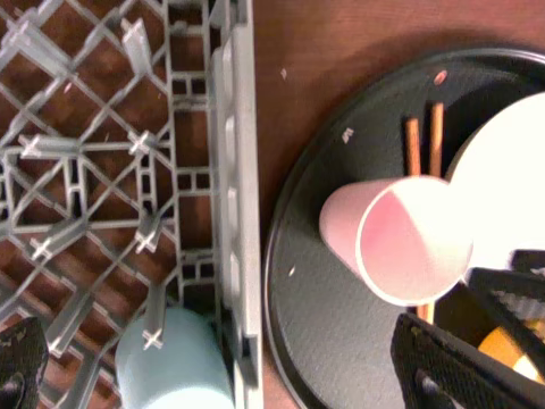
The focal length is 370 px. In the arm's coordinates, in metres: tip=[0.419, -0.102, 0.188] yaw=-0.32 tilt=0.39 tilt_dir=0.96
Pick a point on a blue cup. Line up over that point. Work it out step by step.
Blue cup: pixel (172, 376)
Where the gripper would land: (191, 230)
Gap right in the picture ≈ -0.014 m
Gap up in the picture ≈ -0.069 m
Picture right, in the arm's axes = (cos(yaw), sin(yaw)) = (cos(-0.32), sin(-0.32)) = (0.949, -0.315)
Picture up, in the arm's axes = (-sin(yaw), cos(yaw)) = (0.315, 0.949)
Move = gap right × picture right + gap up × picture up = -0.014 × (0.949, -0.315) + (-0.069) × (0.315, 0.949) = (-0.035, -0.061) m
Goal = tip + move = (0.419, -0.102) + (-0.035, -0.061) = (0.384, -0.163) m
Distance to move = √((-0.035)² + (-0.061)²) = 0.070 m
Lined up before moving (within 0.02 m)? 0.070 ≥ 0.02, so no
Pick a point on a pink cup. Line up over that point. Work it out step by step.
Pink cup: pixel (394, 226)
Where the gripper would land: (191, 230)
Gap right in the picture ≈ 0.140 m
Gap up in the picture ≈ 0.006 m
Picture right, in the arm's axes = (cos(yaw), sin(yaw)) = (cos(-0.32), sin(-0.32)) = (0.949, -0.315)
Picture up, in the arm's axes = (-sin(yaw), cos(yaw)) = (0.315, 0.949)
Move = gap right × picture right + gap up × picture up = 0.140 × (0.949, -0.315) + 0.006 × (0.315, 0.949) = (0.135, -0.038) m
Goal = tip + move = (0.419, -0.102) + (0.135, -0.038) = (0.554, -0.140) m
Distance to move = √(0.135² + (-0.038)²) = 0.140 m
Lined up before moving (within 0.02 m)? 0.140 ≥ 0.02, so no
